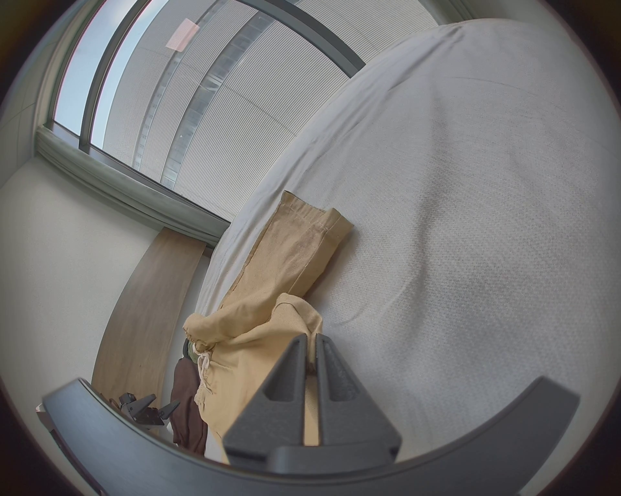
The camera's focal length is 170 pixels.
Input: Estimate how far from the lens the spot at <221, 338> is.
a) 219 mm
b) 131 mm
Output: a
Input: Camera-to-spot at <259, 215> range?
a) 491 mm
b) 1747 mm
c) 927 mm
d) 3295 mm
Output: a
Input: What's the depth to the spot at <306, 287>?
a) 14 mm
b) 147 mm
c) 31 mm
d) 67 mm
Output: b
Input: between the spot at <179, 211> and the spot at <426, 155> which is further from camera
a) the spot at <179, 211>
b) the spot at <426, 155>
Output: a
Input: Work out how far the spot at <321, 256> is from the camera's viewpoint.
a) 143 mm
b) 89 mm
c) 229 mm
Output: a
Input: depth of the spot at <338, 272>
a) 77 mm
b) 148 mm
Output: b
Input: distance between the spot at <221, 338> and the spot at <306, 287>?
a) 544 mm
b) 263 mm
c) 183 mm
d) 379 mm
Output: c
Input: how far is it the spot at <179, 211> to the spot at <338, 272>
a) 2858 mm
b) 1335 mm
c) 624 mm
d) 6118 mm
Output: b
